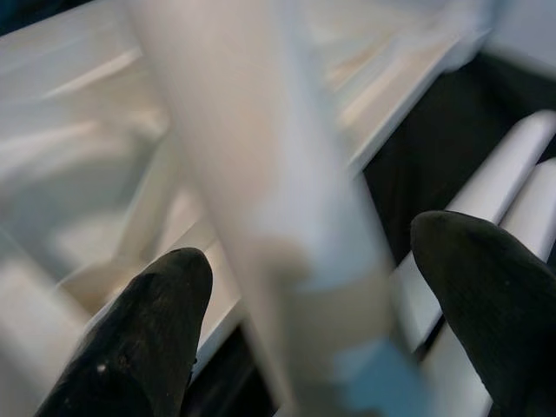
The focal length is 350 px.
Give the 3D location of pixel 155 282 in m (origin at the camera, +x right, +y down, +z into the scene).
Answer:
(-0.027, 0.017, 0.076)

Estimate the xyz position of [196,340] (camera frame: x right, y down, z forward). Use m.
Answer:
(-0.021, 0.034, 0.088)

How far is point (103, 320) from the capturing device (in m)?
0.068

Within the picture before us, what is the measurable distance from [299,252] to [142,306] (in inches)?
1.84

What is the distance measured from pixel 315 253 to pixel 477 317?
4.3 cm

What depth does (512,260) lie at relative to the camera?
0.069 m

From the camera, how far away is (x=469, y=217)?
8.7cm

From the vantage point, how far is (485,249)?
0.074 metres

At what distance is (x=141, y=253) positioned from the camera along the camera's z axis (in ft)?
0.791

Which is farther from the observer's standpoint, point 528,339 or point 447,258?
point 447,258

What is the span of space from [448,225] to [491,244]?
1.4 cm

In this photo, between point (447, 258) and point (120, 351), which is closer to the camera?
point (120, 351)

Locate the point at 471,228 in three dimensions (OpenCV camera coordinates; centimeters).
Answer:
(4.4, 0.6, 8.1)

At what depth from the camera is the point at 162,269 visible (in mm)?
82

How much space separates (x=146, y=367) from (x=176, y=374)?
1.2 centimetres

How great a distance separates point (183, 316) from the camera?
0.261 feet

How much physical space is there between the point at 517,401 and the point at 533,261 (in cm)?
2.6

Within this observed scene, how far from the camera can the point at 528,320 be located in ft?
0.200

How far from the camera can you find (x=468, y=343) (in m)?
0.077
